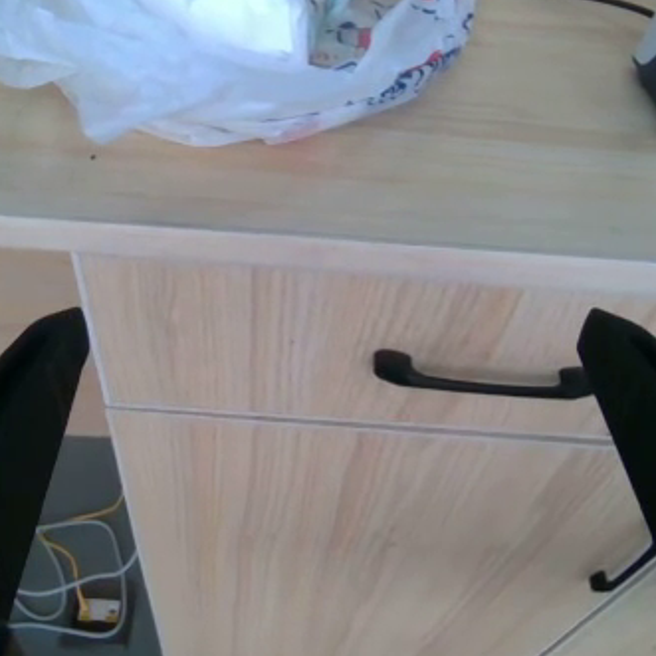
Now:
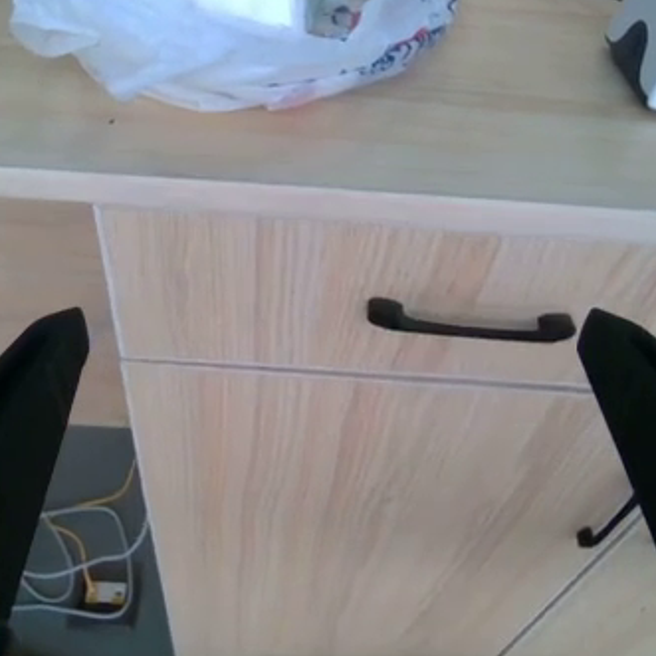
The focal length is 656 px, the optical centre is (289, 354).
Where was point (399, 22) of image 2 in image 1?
[411, 46]
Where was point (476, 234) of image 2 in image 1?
[495, 288]
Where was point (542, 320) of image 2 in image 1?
[562, 373]
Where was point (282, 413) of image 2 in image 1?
[280, 460]
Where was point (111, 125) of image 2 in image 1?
[93, 161]
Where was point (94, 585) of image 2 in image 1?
[86, 603]
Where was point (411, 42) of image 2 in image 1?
[423, 67]
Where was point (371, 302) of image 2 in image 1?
[377, 354]
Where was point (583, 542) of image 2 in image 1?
[596, 586]
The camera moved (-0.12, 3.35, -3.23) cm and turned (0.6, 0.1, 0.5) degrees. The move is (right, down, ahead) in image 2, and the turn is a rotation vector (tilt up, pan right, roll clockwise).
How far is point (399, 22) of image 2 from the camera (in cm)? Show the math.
Same point in image 1: (411, 46)
Lens distortion: small
Without the rotation = (411, 46) rotated by (-0.6, -0.1, -0.5) degrees = (407, 53)
Parallax in y = 53 − 22 = 31 px
Pixels from centre = 53 − 354 = -301 px
Depth = (focal length × move down − pixels from centre × move ahead) ÷ parallax = (656 × 3.35 − (-301) × (-3.23)) ÷ 31 = (2197.6 − 972.23) ÷ 31 = 1225.37 ÷ 31 = 39.5 cm
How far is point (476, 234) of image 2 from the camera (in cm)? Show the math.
Same point in image 1: (495, 288)
Lens distortion: small
Without the rotation = (495, 288) rotated by (-0.6, -0.1, -0.5) degrees = (493, 293)
Parallax in y = 293 − 234 = 59 px
Pixels from centre = 293 − 354 = -61 px
Depth = (focal length × move down − pixels from centre × move ahead) ÷ parallax = (656 × 3.35 − (-61) × (-3.23)) ÷ 59 = (2197.6 − 197.03) ÷ 59 = 2000.57 ÷ 59 = 33.9 cm
